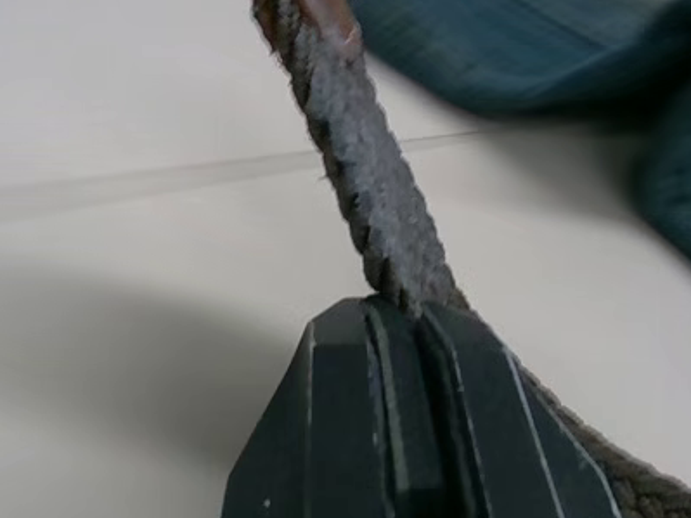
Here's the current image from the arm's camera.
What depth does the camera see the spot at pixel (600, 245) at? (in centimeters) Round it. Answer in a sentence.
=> The distance between the lens and the spot at pixel (600, 245) is 18 centimeters.
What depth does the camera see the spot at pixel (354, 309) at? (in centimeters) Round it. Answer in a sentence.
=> The distance between the lens and the spot at pixel (354, 309) is 8 centimeters.
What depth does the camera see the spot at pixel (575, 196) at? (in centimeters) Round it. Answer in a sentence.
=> The distance between the lens and the spot at pixel (575, 196) is 20 centimeters.
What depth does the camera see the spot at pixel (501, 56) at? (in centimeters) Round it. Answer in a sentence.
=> The distance between the lens and the spot at pixel (501, 56) is 23 centimeters.
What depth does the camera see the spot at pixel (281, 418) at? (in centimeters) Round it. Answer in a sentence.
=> The distance between the lens and the spot at pixel (281, 418) is 7 centimeters.
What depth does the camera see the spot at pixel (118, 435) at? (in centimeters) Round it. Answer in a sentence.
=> The distance between the lens and the spot at pixel (118, 435) is 14 centimeters.
